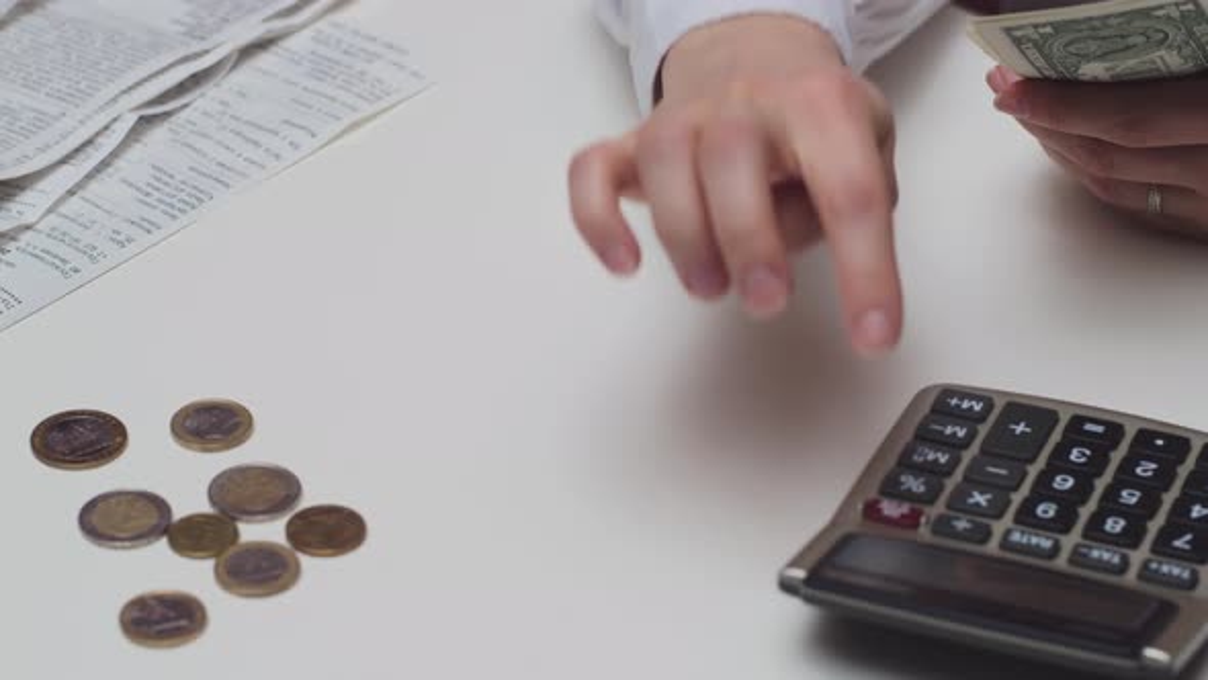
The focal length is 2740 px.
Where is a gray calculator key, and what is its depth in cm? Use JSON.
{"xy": [1020, 431], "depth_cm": 71.8}
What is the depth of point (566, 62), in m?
0.961
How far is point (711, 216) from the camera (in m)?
0.696
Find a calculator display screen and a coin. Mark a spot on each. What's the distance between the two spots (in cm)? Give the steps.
Calculator display screen: pixel (994, 592), depth ≈ 65.4 cm
Coin: pixel (78, 439), depth ≈ 74.3 cm
Offset in the image plane ≈ 23.8 cm
Depth offset = 74.3 - 65.4 = 8.9 cm
Total distance = sqrt(offset in the image plane^2 + depth offset^2) = sqrt(23.8^2 + 8.9^2) = 25.4 cm
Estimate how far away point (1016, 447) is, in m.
0.712
